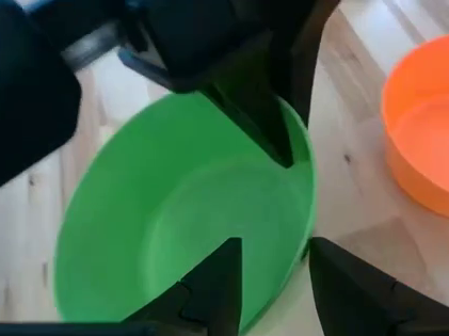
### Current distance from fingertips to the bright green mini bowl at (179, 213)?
Roughly 0.085 meters.

